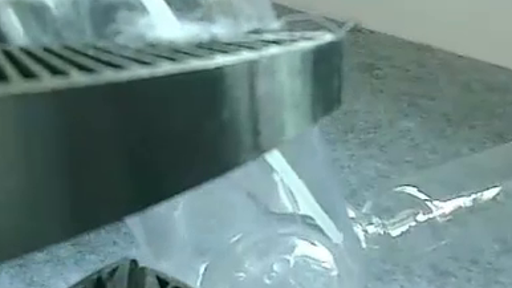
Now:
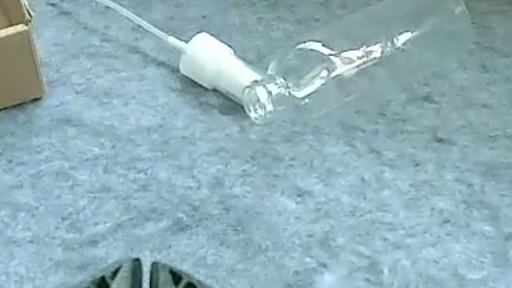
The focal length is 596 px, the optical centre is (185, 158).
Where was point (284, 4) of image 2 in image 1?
[376, 144]
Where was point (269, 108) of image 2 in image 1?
[364, 245]
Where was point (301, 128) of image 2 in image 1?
[392, 267]
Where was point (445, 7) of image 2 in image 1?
out of view
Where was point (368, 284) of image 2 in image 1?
out of view
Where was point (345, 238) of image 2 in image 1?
out of view
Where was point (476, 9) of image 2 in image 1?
out of view
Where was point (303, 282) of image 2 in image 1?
out of view
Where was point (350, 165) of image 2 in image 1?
out of view
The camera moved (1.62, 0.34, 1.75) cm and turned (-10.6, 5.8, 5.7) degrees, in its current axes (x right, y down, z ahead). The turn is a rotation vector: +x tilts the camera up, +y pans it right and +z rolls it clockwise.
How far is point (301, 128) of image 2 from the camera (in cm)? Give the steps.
Same point in image 1: (392, 267)
Lens distortion: small
Without the rotation = (392, 267) rotated by (10.6, -5.8, -5.7) degrees = (328, 137)
Parallax in x = 328 - 301 = 27 px
Pixels from centre = 328 - 185 = 143 px
Depth = (focal length * move right - pixels from centre * move ahead) / parallax = (596 * 1.62 - 143 * 1.75) / 27 = (965.52 - 250.25) / 27 = 715.27 / 27 = 26.5 cm
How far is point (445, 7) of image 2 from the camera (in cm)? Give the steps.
Same point in image 1: out of view, so can't triangulate
Depth by eye ~ 33.1 cm
